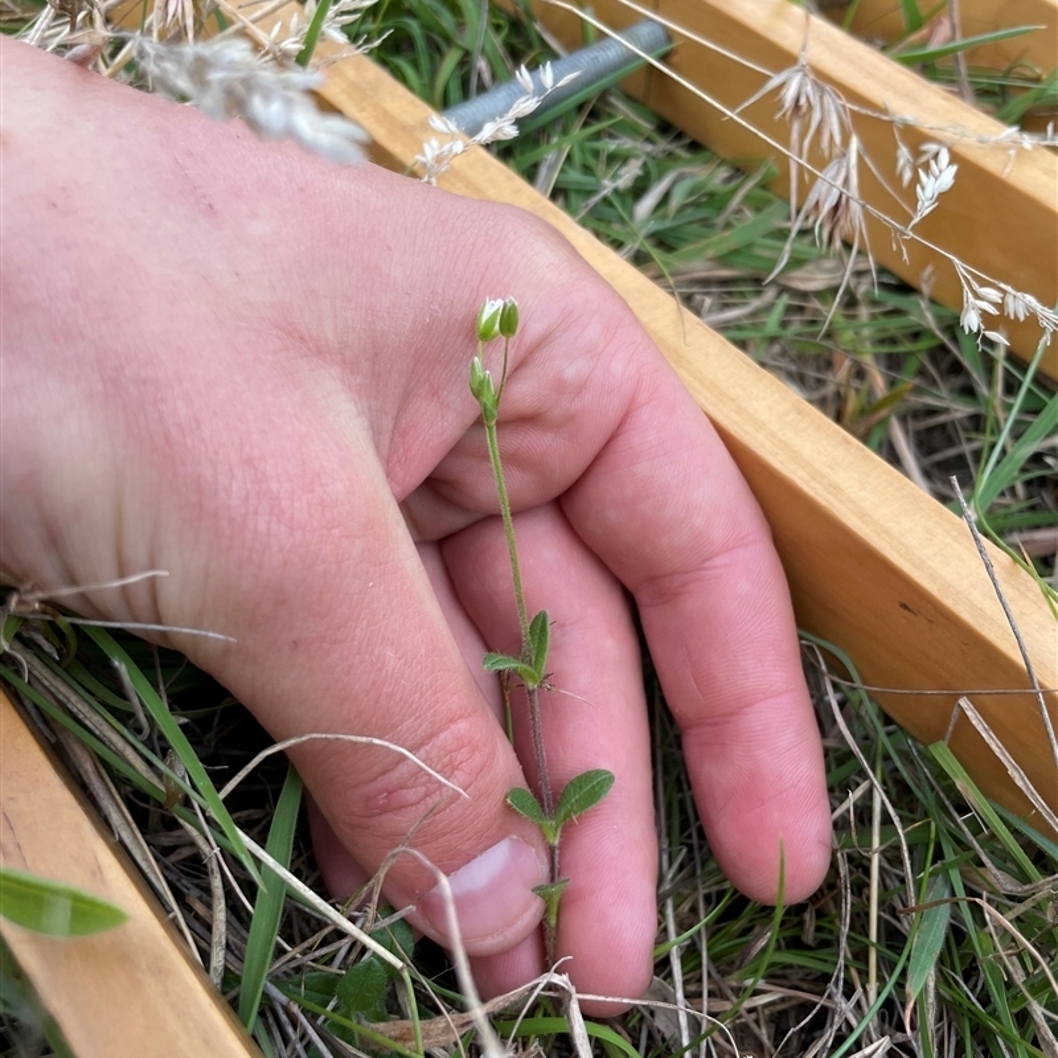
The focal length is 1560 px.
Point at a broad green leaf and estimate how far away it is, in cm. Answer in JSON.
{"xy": [269, 902], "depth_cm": 21.9}
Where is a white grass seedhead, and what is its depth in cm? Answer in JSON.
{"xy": [250, 93], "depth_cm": 15.8}
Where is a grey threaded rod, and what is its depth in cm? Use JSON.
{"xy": [585, 85], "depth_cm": 31.1}
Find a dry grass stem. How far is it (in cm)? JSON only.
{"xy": [337, 737], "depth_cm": 20.8}
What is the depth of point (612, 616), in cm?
27.3
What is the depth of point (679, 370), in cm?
26.2
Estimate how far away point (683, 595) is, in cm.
26.7
